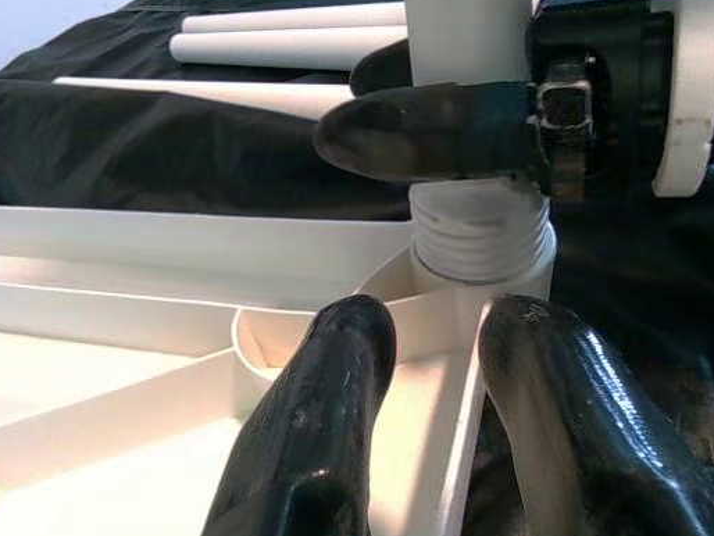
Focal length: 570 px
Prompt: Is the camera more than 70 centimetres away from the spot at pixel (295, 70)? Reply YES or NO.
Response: NO

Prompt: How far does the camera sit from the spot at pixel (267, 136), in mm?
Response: roughly 323 millimetres

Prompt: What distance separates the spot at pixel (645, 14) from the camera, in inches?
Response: roughly 5 inches

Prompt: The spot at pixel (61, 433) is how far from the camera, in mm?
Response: roughly 194 millimetres

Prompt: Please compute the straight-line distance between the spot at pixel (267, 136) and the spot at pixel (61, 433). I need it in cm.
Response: roughly 19 centimetres

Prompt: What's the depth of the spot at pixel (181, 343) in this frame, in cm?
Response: roughly 23 centimetres

